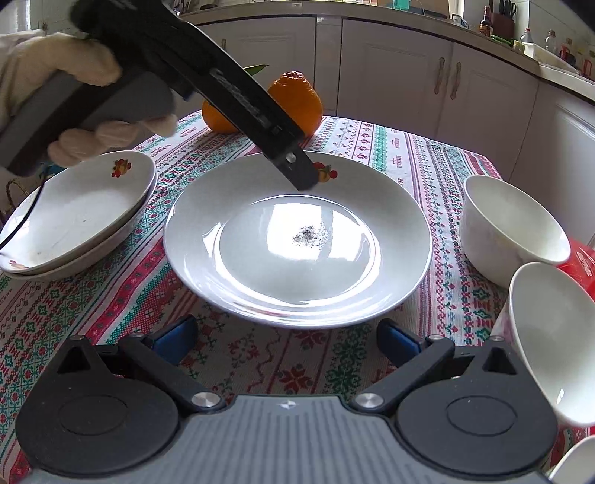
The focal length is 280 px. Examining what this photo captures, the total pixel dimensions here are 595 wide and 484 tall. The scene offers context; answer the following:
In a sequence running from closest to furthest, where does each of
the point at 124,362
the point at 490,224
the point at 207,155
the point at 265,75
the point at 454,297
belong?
the point at 124,362 < the point at 490,224 < the point at 454,297 < the point at 207,155 < the point at 265,75

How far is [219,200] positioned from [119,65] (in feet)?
0.438

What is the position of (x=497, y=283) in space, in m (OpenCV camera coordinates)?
(0.156, 0.020, 0.164)

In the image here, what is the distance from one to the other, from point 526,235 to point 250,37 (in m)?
1.007

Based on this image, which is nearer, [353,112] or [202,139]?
[202,139]

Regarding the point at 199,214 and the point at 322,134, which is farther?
the point at 322,134

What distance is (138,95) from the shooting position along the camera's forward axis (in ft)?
0.402

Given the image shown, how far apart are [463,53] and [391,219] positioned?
0.898m

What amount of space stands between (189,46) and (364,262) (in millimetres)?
166

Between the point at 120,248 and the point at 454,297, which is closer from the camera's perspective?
the point at 454,297

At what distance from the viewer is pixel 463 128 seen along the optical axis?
77.9 centimetres

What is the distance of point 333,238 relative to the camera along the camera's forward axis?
0.675 ft

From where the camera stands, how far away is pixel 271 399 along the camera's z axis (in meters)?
0.055

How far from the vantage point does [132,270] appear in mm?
180

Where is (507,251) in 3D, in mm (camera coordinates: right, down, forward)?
(142, -3, 138)

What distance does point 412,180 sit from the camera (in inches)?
11.32

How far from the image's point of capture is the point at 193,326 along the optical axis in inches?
5.04

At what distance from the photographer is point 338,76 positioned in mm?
799

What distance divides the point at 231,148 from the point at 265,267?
208 millimetres

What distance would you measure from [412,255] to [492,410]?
0.421 ft

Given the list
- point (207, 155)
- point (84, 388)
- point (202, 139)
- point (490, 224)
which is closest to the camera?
point (84, 388)

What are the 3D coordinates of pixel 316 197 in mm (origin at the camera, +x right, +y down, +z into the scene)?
(24, -50, 238)

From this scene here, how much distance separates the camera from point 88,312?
153 mm
